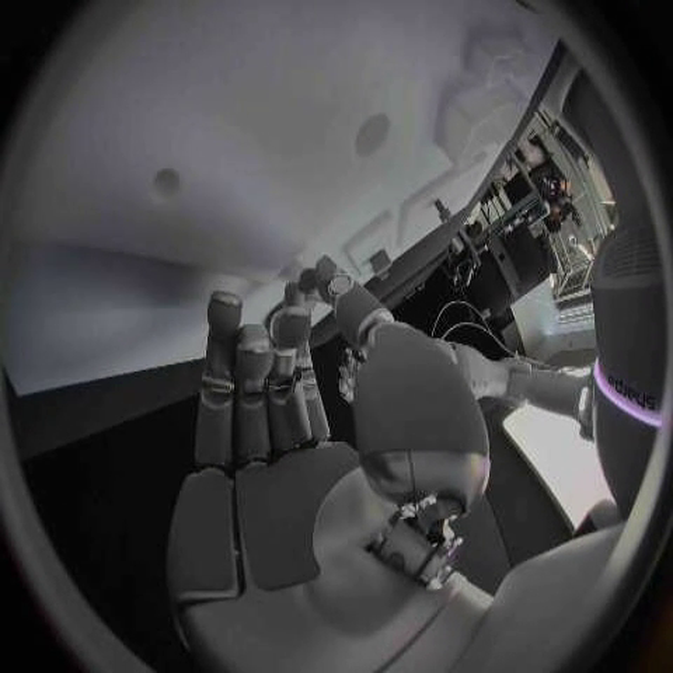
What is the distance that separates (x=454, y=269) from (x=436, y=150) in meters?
1.270

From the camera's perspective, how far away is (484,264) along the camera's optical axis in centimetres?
88.7

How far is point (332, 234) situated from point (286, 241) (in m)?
0.042

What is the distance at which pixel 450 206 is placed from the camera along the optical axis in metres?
0.216

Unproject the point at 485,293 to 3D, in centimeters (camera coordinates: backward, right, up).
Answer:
(-90.8, 92.1, 20.0)

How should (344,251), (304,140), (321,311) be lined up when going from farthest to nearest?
(321,311), (344,251), (304,140)

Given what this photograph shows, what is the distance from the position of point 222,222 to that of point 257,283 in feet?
0.203

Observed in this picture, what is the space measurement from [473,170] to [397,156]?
143mm

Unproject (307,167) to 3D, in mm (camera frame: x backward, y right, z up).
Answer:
(-72, -11, 60)

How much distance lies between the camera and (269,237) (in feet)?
0.319

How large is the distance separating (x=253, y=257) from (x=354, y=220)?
0.080 metres

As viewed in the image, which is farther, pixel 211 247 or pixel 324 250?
pixel 324 250

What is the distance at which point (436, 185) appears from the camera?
0.141m

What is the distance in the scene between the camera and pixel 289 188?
0.076m

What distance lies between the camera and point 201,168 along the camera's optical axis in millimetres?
44

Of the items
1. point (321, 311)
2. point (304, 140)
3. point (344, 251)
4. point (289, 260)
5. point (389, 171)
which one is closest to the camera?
point (304, 140)

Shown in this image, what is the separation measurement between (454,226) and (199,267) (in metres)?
0.518

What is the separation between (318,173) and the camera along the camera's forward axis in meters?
0.078

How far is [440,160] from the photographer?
11.4 cm

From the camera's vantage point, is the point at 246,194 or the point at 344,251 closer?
the point at 246,194

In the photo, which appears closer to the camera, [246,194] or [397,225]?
[246,194]

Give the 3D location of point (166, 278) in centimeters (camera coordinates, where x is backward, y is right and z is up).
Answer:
(-6.8, -8.0, 2.2)

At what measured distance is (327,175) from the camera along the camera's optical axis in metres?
0.082
